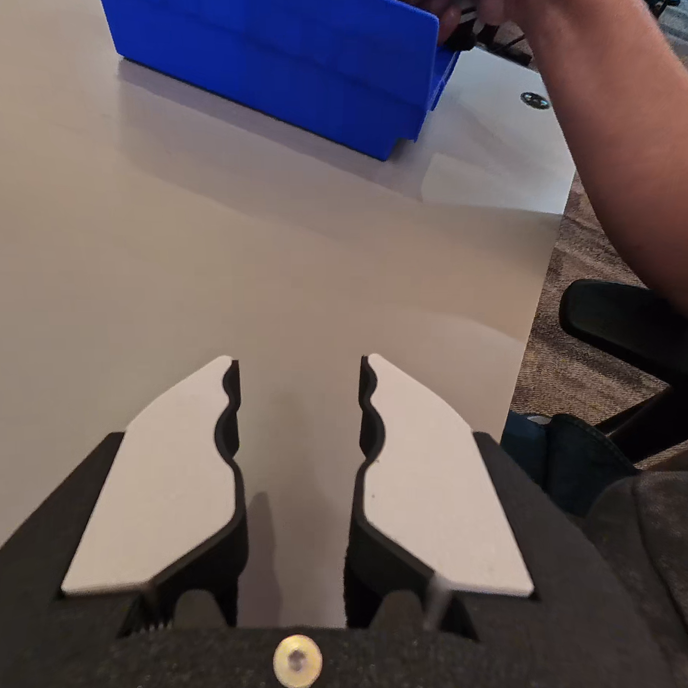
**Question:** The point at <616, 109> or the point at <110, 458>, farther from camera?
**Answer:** the point at <616, 109>

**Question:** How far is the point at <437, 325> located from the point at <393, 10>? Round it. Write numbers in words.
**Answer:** twenty centimetres

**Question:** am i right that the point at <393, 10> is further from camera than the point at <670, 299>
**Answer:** no

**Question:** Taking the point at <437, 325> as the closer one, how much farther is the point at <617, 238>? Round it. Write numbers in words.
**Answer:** nine centimetres

